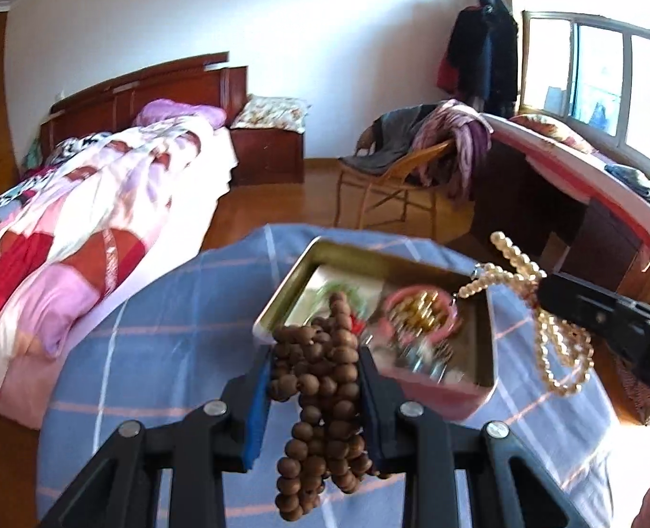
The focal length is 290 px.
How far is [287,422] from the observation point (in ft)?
0.658

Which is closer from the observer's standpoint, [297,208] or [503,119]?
[503,119]

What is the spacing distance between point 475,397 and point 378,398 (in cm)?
13.6

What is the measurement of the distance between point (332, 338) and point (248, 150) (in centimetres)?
204.1

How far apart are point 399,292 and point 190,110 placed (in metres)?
1.905

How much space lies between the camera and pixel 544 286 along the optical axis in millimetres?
111

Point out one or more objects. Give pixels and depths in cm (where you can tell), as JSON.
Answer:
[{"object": "pink bangle", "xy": [421, 313]}, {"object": "open pink tin", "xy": [439, 397], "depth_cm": 17.7}, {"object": "desk", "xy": [583, 184]}, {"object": "blue checked cloth", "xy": [169, 336], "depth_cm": 25.1}, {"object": "pearls", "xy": [558, 336], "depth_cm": 10.5}, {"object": "pink quilt", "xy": [60, 251]}]

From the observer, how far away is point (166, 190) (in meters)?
0.793

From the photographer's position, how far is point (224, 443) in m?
0.064

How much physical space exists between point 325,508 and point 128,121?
2.487 metres

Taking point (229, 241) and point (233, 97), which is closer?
point (229, 241)

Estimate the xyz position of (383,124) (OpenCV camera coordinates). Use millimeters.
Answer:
(307, -726, 1369)

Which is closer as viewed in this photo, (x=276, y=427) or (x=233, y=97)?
(x=276, y=427)

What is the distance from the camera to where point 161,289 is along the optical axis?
0.295 metres

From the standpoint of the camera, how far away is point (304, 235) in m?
0.400

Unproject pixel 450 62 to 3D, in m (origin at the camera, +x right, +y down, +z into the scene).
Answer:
(0.946, -1.521, 1.644)

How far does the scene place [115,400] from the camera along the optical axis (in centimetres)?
18.6

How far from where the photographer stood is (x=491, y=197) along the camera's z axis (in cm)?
142.7
